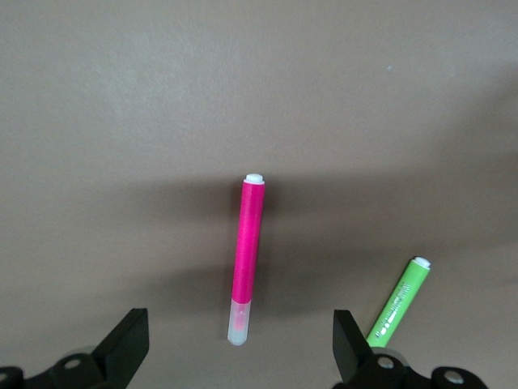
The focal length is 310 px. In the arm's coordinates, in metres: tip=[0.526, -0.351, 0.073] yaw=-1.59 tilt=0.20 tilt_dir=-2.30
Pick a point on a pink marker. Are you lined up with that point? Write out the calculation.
Pink marker: pixel (252, 194)
Going straight down, the gripper lands at: (232, 257)
Error right in the picture ≈ 0.016 m
Error up in the picture ≈ 0.050 m
Picture right, in the arm's axes = (cos(yaw), sin(yaw)) = (cos(-1.59), sin(-1.59)) = (-0.019, -1.000)
Picture up, in the arm's axes = (-sin(yaw), cos(yaw)) = (1.000, -0.019)
Move = error right × picture right + error up × picture up = 0.016 × (-0.019, -1.000) + 0.050 × (1.000, -0.019) = (0.050, -0.017) m
Target = tip + move = (0.526, -0.351) + (0.050, -0.017) = (0.576, -0.368) m
Distance to move = √(0.050² + (-0.017)²) = 0.053 m
Lined up (within 0.02 m)? 0.053 ≥ 0.02, so no
